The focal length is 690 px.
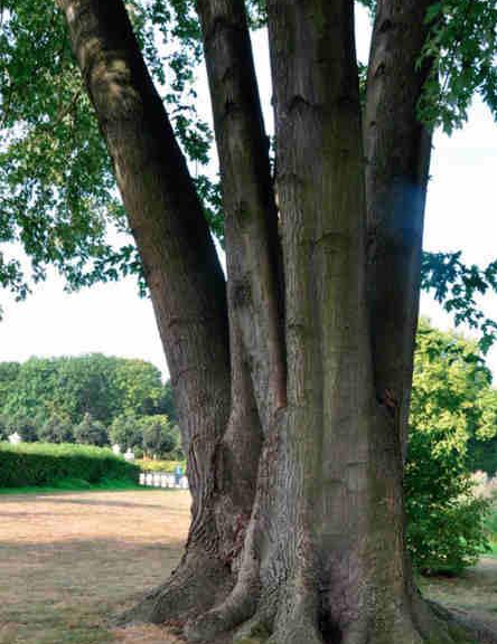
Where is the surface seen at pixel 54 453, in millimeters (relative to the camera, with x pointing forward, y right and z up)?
(32972, -9288, -6299)

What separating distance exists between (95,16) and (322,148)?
249 cm

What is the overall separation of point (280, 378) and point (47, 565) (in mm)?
6016

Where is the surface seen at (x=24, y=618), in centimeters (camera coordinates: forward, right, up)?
(536, -176, -233)

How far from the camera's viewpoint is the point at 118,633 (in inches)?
185

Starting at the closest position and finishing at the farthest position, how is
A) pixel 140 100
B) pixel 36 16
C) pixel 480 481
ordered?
pixel 140 100 < pixel 36 16 < pixel 480 481

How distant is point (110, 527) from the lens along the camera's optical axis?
1531 centimetres

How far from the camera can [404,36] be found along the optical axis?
472 cm

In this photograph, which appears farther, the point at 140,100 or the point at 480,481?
the point at 480,481

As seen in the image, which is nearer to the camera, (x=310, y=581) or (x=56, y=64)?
(x=310, y=581)

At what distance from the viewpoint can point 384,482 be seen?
4.35m

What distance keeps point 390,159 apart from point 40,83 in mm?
6129

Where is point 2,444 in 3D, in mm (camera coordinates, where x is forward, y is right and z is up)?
(28407, -10103, -5048)

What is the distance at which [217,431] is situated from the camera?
5047 millimetres

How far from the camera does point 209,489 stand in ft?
16.5

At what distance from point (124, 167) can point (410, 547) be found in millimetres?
6091

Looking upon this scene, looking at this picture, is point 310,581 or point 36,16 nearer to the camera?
point 310,581

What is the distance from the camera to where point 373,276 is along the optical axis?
15.5 feet

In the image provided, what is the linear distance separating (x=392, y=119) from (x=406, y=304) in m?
1.27

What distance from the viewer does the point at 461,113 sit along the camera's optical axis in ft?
12.7

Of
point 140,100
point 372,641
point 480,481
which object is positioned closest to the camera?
point 372,641

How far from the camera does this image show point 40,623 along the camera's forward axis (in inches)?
205

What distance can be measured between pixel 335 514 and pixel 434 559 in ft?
16.9
